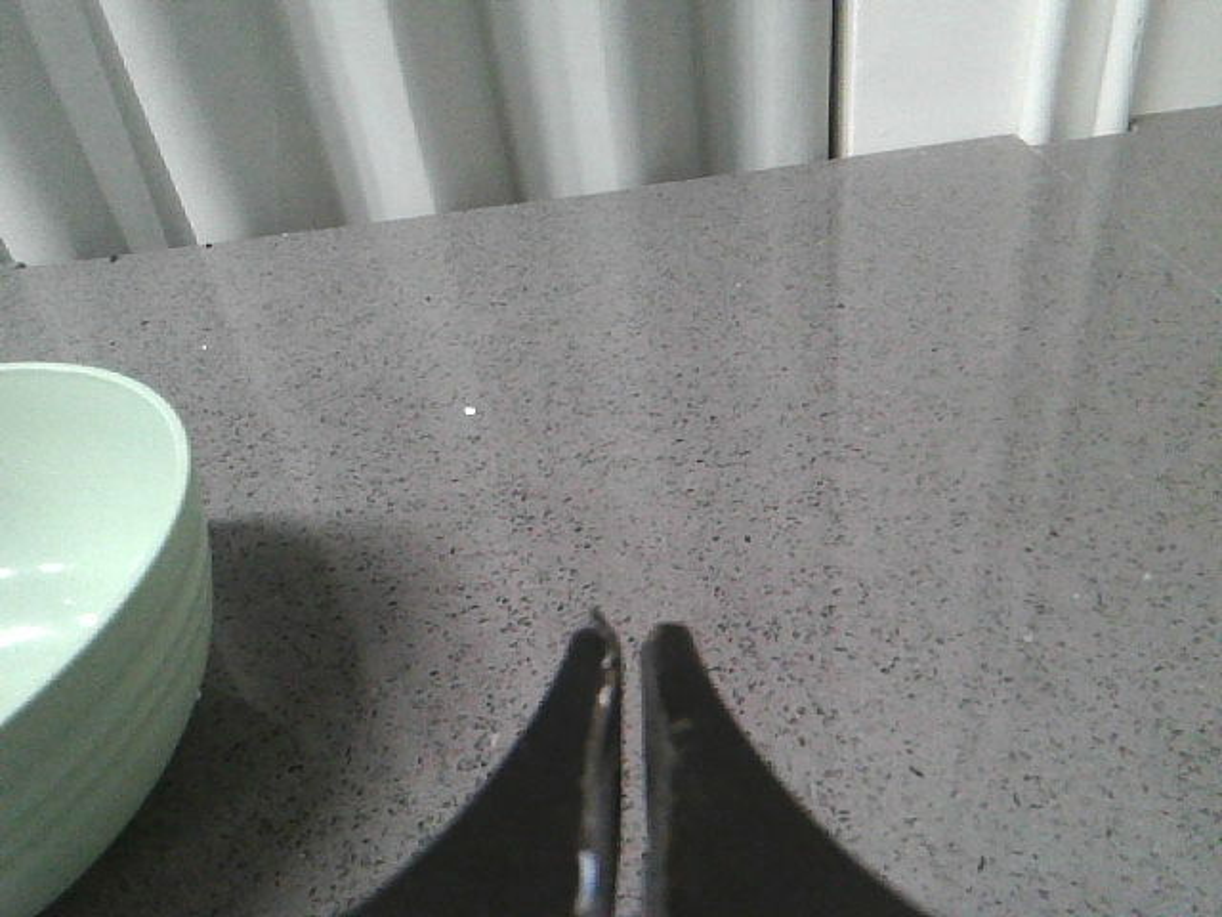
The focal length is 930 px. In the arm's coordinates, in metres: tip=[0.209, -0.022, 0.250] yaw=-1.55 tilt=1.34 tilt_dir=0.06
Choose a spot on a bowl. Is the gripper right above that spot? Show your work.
Bowl: pixel (104, 530)
Going straight down, the gripper lands: below the picture
Offset right in the picture ≈ -0.182 m
Offset up in the picture ≈ 0.163 m
Picture right, in the arm's axes = (cos(yaw), sin(yaw)) = (cos(-1.55), sin(-1.55)) = (0.021, -1.000)
Picture up, in the arm's axes = (-sin(yaw), cos(yaw)) = (1.000, 0.021)
Move = offset right × picture right + offset up × picture up = -0.182 × (0.021, -1.000) + 0.163 × (1.000, 0.021) = (0.159, 0.185) m
Goal = tip + move = (0.209, -0.022) + (0.159, 0.185) = (0.368, 0.163) m
Distance to move = √(0.159² + 0.185²) = 0.244 m
Lined up (within 0.02 m)? 0.244 ≥ 0.02, so no
